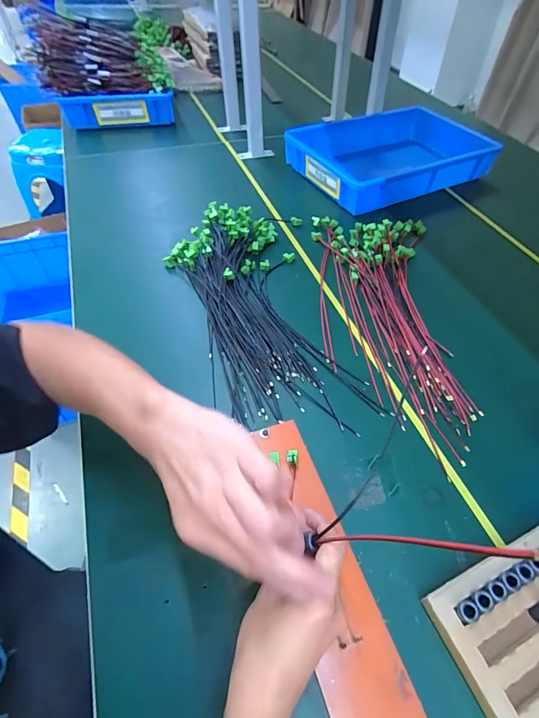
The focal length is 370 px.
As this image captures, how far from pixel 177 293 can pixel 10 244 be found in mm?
762

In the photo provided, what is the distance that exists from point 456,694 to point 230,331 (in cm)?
46.8

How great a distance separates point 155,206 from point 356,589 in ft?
2.48

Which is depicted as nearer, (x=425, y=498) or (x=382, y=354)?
(x=425, y=498)

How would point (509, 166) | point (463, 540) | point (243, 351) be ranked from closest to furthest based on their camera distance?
point (463, 540)
point (243, 351)
point (509, 166)

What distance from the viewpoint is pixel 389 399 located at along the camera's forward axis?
1.562 feet

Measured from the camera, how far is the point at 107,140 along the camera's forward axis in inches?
38.36

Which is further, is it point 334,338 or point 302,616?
point 334,338

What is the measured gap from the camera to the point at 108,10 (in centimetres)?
190.5

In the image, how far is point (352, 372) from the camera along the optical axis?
0.51 meters

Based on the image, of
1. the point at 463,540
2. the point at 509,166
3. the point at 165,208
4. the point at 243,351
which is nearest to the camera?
the point at 463,540

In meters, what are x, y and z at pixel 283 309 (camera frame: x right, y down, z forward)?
(0.027, -0.079, 0.594)

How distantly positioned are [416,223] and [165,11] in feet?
7.33

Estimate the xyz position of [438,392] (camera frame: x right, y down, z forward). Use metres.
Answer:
(0.235, 0.046, 0.480)

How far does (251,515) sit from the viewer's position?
9.12 inches

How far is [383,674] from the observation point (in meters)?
0.29

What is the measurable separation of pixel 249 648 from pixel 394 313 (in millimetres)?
479

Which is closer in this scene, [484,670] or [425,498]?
[484,670]

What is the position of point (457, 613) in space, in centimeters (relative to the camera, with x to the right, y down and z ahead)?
(16.9, 22.7, 30.2)

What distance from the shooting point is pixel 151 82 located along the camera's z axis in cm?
98.2

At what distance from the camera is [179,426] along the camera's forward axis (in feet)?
0.96

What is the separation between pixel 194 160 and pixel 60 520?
104.4 cm

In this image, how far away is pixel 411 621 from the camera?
0.32 metres
